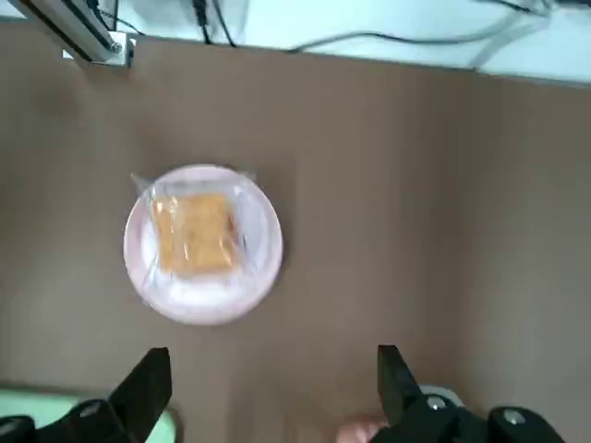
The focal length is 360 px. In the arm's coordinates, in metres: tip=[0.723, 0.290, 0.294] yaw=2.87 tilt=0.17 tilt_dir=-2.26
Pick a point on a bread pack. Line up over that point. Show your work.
Bread pack: pixel (192, 233)
Going straight down, the gripper lands at: (274, 277)
Gap right in the image ≈ -0.081 m
Gap up in the image ≈ 0.052 m
Image right, in the arm's axes = (cos(yaw), sin(yaw)) = (cos(2.87), sin(2.87)) = (-0.963, 0.268)
Image up, in the arm's axes = (-sin(yaw), cos(yaw)) = (-0.268, -0.963)
Move = gap right · image right + gap up · image up = -0.081 · (-0.963, 0.268) + 0.052 · (-0.268, -0.963) = (0.064, -0.072) m
Goal = tip + move = (0.723, 0.290) + (0.064, -0.072) = (0.787, 0.218) m
Length of the move = √(0.064² + (-0.072)²) = 0.096 m
Lined up already (within 0.02 m)? 0.096 ≥ 0.02, so no
